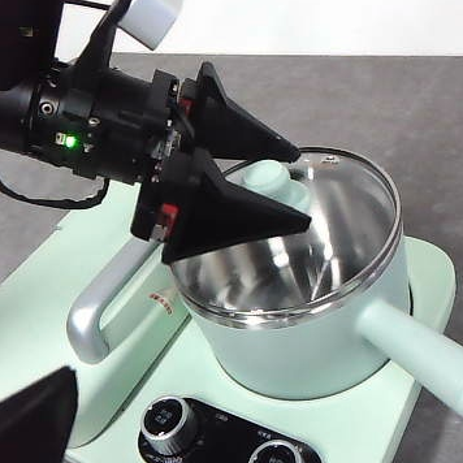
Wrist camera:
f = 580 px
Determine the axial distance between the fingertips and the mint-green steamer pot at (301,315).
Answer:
189 millimetres
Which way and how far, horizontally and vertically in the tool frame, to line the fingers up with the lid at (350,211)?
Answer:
Right 50 millimetres and down 55 millimetres
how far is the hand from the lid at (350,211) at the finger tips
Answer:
294 millimetres
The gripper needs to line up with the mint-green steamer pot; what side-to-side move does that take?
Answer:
Right 12 millimetres
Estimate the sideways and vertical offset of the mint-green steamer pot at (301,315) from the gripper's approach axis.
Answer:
Right 12 millimetres and down 86 millimetres
